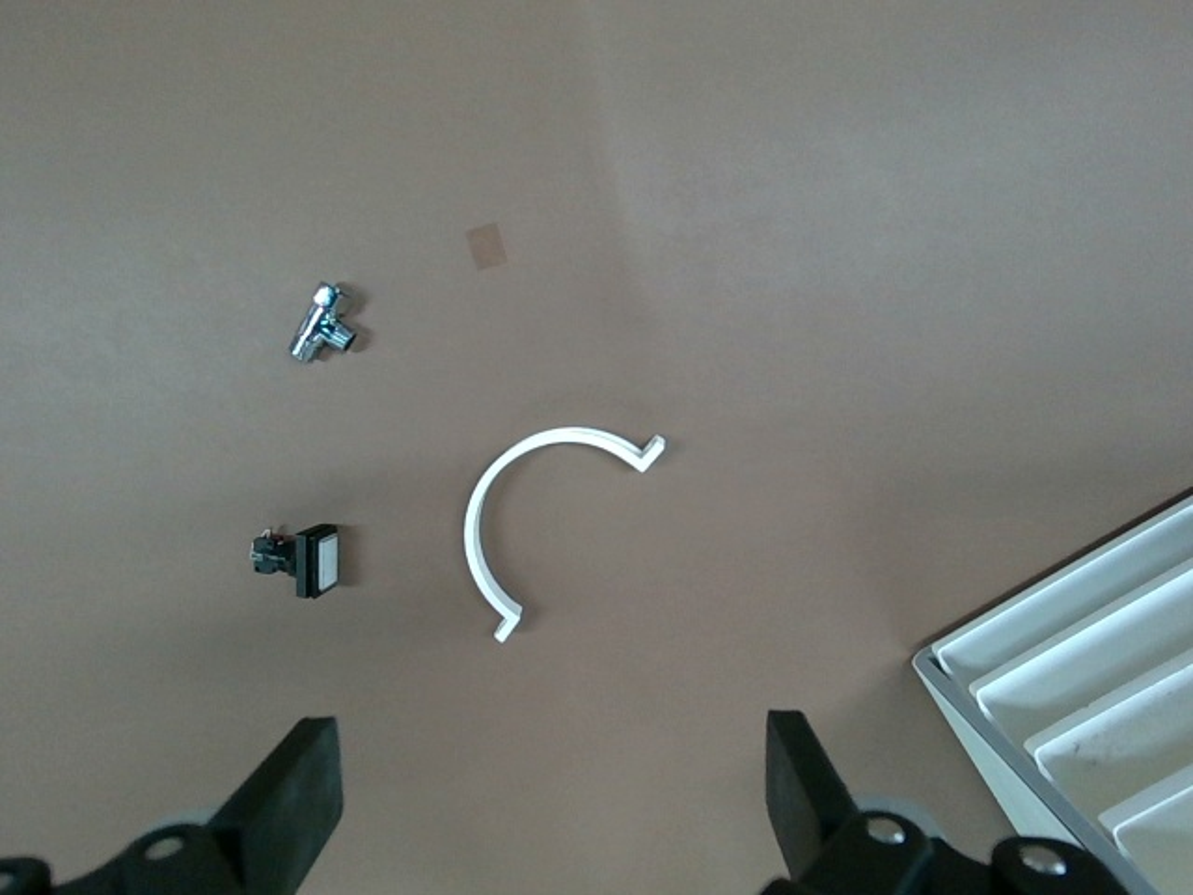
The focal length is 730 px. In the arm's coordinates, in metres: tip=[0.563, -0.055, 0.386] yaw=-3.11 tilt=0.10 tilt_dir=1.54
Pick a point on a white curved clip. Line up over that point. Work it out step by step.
White curved clip: at (640, 457)
Spot straight below the gripper: (591, 445)
Gap right in the picture ≈ 0.036 m
Gap up in the picture ≈ -0.009 m
Picture right, in the arm's axes = (cos(yaw), sin(yaw)) = (cos(-3.11), sin(-3.11)) = (-1.000, -0.032)
Picture up, in the arm's axes = (-sin(yaw), cos(yaw)) = (0.032, -1.000)
Move = gap right × picture right + gap up × picture up = 0.036 × (-1.000, -0.032) + (-0.009) × (0.032, -1.000) = (-0.036, 0.008) m
Target = tip + move = (0.563, -0.055) + (-0.036, 0.008) = (0.527, -0.047) m
Distance to move = √((-0.036)² + 0.008²) = 0.037 m
Lined up already (within 0.02 m)? 0.037 ≥ 0.02, so no
